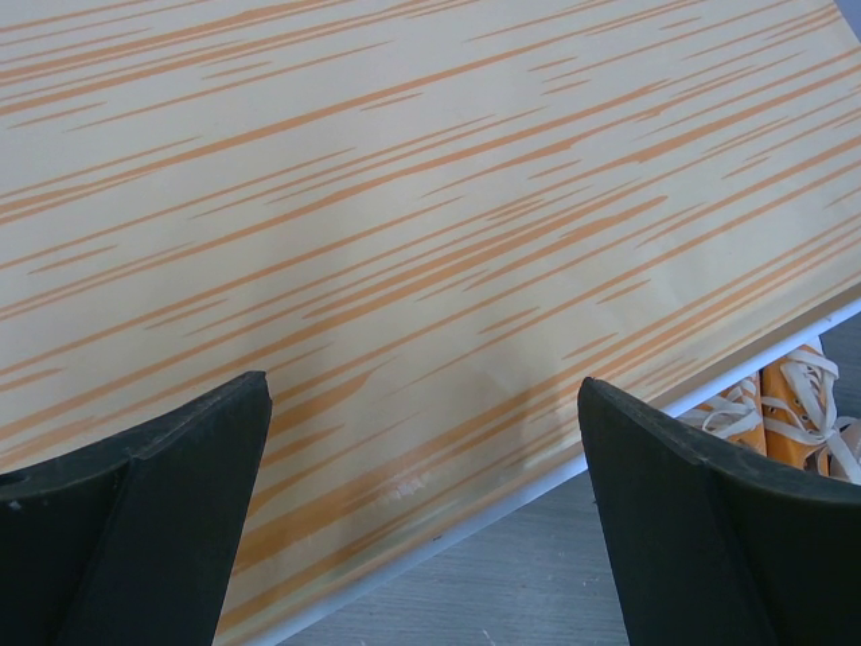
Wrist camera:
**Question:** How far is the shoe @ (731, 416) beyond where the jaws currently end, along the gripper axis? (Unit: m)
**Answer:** About 0.157m, forward only.

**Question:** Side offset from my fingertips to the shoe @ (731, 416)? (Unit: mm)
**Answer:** 274mm right to line up with the shoe @ (731, 416).

